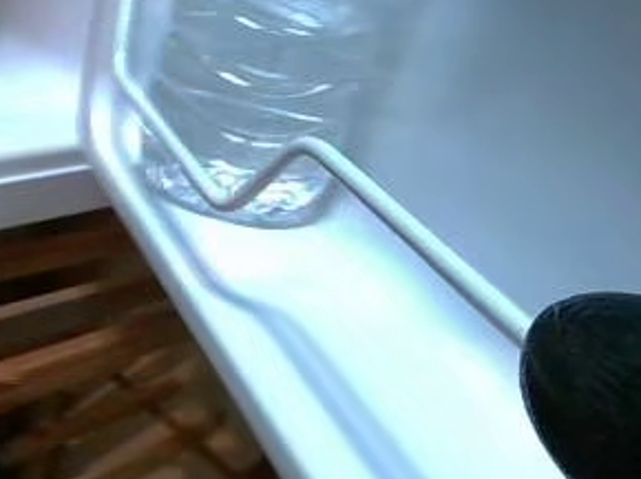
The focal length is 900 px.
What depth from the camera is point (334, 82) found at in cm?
23.2

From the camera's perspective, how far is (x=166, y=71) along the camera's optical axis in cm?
24.6

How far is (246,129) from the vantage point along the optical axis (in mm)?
239

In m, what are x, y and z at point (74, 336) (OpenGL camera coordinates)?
(-0.088, -0.035, -0.306)

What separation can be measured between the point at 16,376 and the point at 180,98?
0.108 meters

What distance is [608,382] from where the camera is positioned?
0.090m

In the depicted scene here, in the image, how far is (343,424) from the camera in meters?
0.186

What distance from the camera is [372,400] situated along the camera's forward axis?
0.642 ft

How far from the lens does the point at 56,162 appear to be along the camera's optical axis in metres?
0.320

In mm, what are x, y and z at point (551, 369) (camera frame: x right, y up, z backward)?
(24, -14, -100)

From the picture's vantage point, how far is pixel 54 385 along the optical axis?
0.956ft

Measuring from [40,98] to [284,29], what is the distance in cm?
17.3

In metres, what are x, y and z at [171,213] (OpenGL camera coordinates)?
(-0.042, 0.007, -0.244)

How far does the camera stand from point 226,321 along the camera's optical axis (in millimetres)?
205
